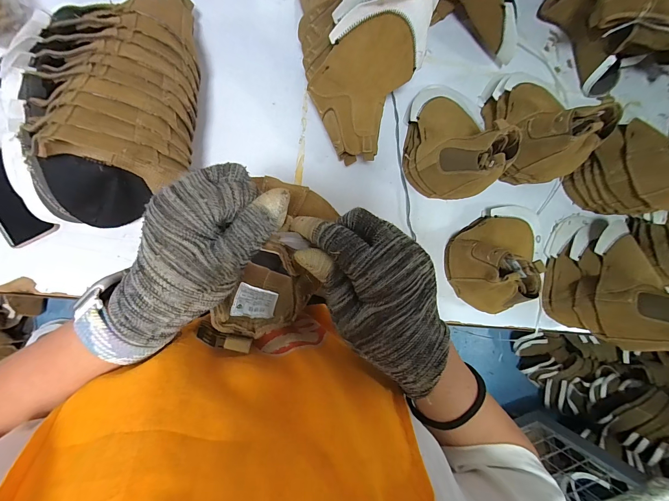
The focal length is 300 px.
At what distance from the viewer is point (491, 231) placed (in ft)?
2.040

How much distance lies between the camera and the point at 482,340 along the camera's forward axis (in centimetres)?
158.7

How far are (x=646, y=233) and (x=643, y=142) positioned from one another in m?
0.248

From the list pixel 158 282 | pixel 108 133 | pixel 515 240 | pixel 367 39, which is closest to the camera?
pixel 158 282

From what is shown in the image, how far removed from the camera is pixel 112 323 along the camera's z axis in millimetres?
199

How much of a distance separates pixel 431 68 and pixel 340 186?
0.337m

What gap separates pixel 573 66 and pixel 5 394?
1.128 m

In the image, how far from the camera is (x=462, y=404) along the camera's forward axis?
0.794 feet

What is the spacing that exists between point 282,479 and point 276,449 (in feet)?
0.058

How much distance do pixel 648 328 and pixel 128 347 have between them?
30.38 inches

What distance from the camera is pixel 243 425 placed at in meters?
0.189

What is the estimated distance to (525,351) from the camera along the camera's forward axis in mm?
1543

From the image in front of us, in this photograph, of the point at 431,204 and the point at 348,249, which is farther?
the point at 431,204

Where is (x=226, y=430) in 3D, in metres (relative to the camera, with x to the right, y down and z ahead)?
(-0.066, 0.109, 0.183)

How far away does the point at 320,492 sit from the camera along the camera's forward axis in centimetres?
16.0

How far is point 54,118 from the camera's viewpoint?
1.257 feet

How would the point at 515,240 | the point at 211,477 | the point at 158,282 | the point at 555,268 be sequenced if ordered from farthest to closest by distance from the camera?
the point at 555,268, the point at 515,240, the point at 158,282, the point at 211,477

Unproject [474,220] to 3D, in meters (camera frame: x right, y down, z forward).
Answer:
(0.311, -0.067, 0.674)

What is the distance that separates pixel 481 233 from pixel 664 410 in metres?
1.369

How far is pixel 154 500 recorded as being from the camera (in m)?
0.143

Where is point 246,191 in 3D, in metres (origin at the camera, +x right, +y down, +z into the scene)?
(-0.057, -0.038, 0.196)

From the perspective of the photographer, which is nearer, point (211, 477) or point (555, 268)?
point (211, 477)

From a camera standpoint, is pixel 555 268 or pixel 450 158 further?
pixel 555 268
